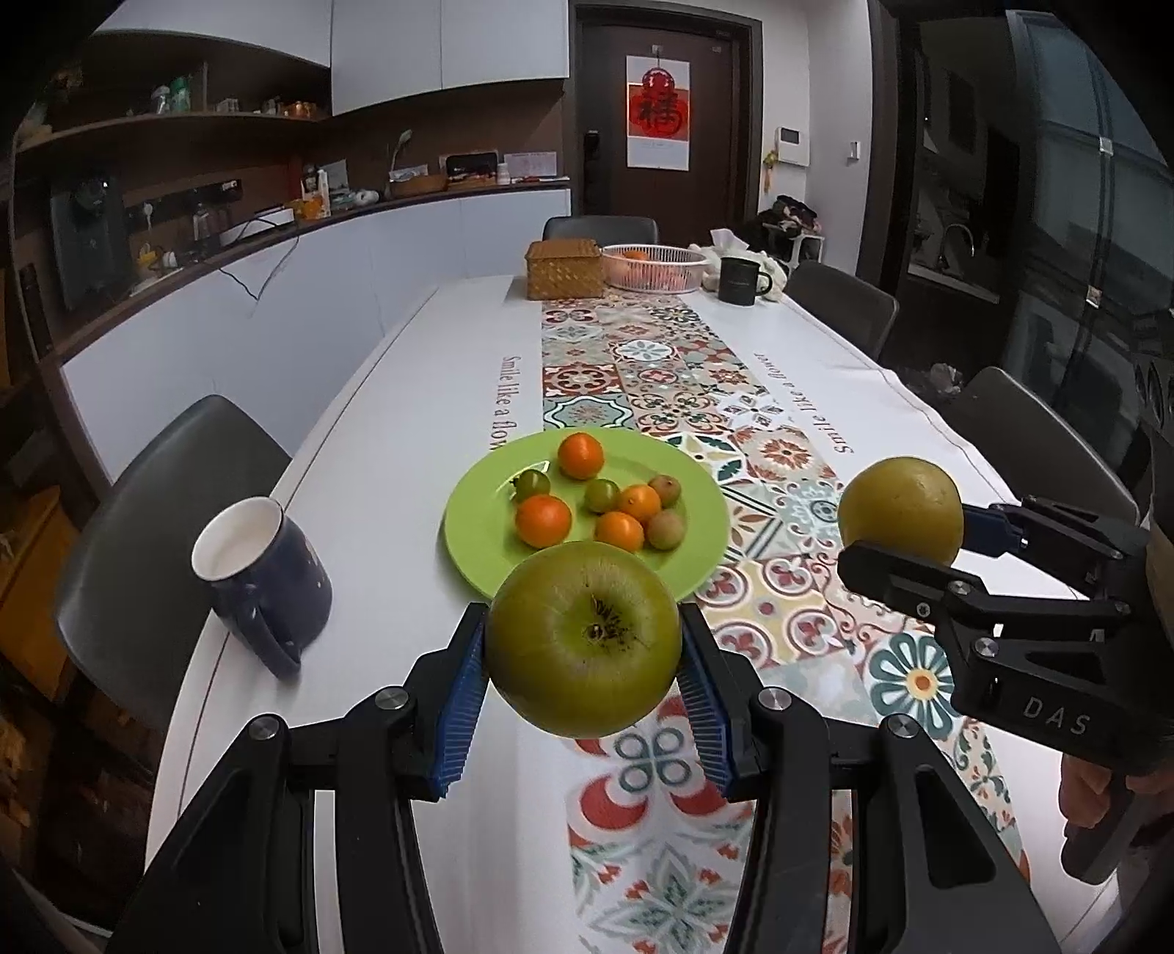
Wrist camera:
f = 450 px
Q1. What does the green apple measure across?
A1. Approximately 48 millimetres

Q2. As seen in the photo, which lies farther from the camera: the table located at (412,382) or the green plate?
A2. The table

